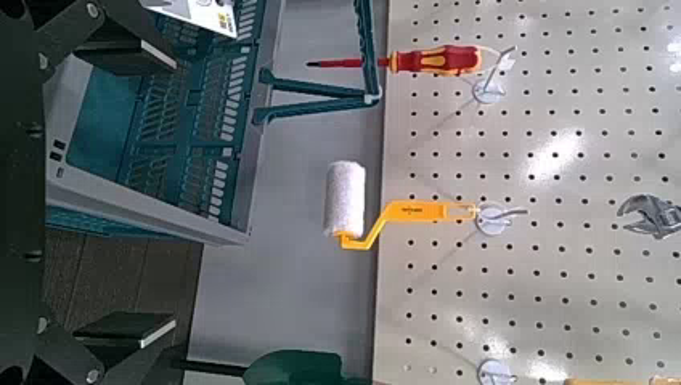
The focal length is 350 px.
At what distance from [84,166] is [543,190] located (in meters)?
0.491

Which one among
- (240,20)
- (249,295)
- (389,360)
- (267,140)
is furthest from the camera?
(267,140)

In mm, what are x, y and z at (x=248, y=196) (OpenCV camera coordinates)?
(-86, 2, 318)

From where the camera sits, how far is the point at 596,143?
1.383ft

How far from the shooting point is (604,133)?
1.393ft

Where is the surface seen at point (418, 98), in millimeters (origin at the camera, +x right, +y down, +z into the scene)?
(104, -132, 474)

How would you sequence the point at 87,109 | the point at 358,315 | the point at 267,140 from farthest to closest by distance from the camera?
1. the point at 267,140
2. the point at 358,315
3. the point at 87,109

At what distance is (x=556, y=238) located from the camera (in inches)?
15.95

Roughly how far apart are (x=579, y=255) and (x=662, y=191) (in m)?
0.122

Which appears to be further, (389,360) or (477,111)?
(477,111)

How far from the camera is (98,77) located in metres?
0.327

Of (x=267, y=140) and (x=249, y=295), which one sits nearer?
(x=249, y=295)

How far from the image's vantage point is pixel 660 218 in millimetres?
315

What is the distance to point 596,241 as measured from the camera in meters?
0.397

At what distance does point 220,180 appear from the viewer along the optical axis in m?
0.331

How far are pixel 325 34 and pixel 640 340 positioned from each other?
1.885 ft

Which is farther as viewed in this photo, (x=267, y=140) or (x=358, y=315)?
(x=267, y=140)

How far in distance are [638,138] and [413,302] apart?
0.336 metres

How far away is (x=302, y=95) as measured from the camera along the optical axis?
54.1cm

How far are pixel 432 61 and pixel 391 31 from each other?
15.3cm

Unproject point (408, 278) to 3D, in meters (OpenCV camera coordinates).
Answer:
(0.081, 0.102, 0.422)

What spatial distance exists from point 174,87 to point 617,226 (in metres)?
0.520

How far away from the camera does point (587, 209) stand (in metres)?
0.407
